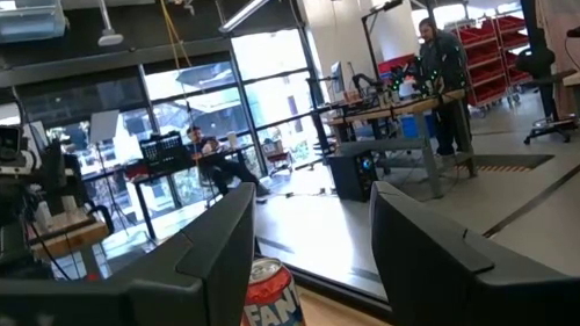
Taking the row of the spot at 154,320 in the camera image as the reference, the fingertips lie above it.
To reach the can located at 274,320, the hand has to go left.
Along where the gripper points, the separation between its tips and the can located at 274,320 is 18.1 centimetres.
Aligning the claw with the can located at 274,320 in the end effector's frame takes 2.0 centimetres to the left and 23.2 centimetres down.
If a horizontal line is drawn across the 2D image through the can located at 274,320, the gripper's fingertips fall above it.
